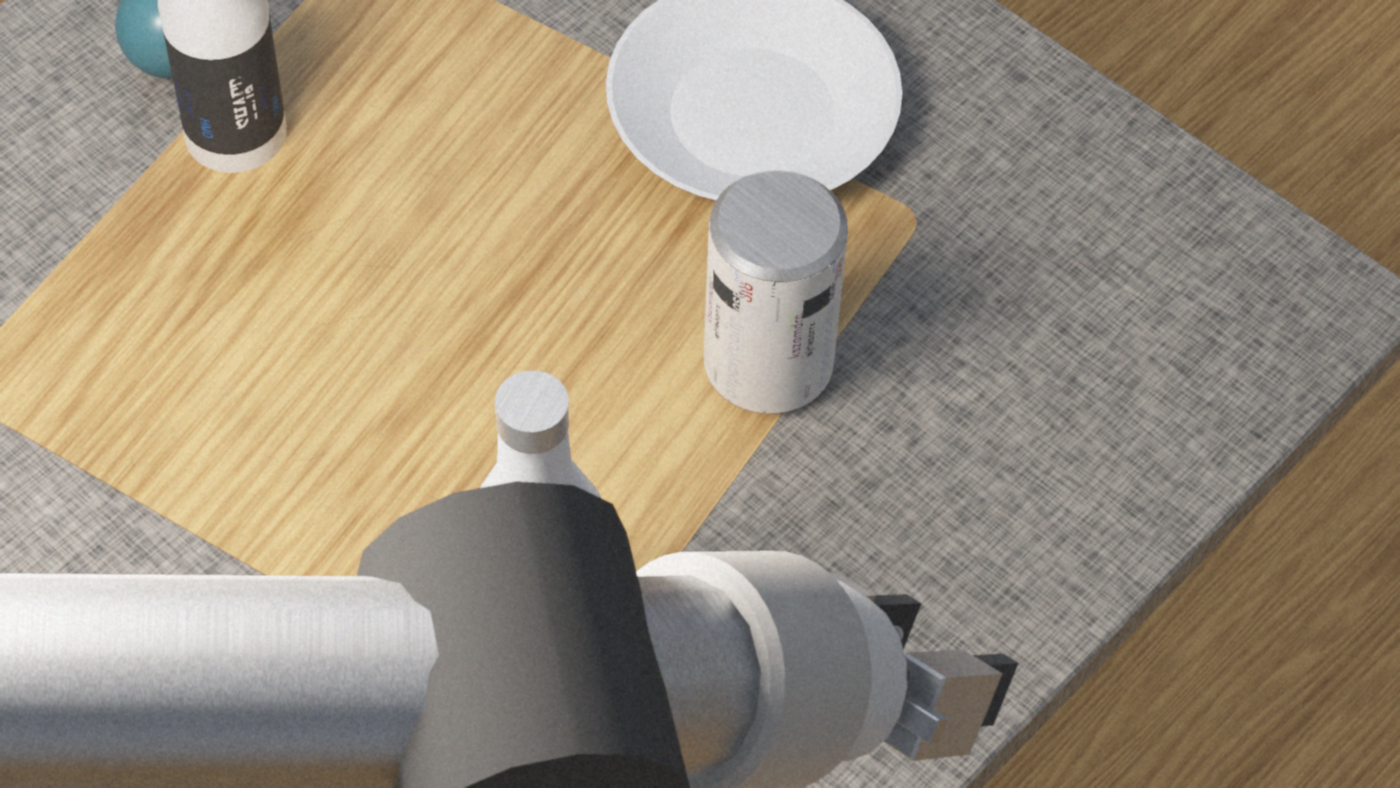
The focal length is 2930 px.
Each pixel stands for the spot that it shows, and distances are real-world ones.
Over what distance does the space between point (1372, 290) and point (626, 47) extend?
0.41m

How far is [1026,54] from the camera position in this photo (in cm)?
160.8

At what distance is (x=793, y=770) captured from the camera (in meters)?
0.88

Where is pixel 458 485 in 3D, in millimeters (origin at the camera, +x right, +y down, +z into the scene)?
(-119, 45, 1445)

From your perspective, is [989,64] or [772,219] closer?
[772,219]

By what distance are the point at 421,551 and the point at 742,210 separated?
60.8cm

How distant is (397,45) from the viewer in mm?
1600

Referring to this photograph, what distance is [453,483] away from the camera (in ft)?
4.74

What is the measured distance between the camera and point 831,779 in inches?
53.65

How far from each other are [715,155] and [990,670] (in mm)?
666

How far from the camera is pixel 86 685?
0.77 metres

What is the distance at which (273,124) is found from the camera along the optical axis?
153.8 centimetres

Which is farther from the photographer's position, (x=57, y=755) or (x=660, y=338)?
(x=660, y=338)

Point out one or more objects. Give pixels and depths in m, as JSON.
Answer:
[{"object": "can", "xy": [773, 290], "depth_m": 1.379}]

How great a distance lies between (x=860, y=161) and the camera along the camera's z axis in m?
1.53

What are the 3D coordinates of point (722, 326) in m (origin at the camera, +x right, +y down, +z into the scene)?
(0.011, -0.033, 1.424)

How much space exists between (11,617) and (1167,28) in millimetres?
1924

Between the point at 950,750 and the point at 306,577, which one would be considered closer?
the point at 306,577
